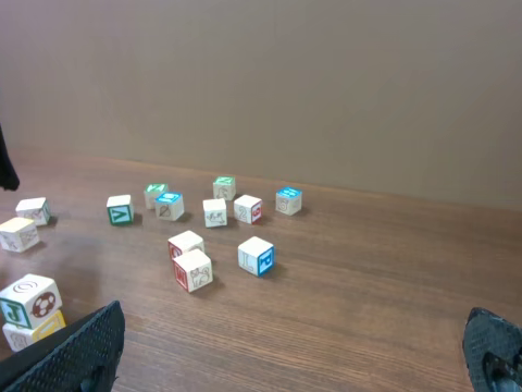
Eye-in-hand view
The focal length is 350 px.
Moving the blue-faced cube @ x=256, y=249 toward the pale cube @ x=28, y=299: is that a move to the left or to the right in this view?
left
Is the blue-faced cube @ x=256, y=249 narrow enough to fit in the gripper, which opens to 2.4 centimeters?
nope
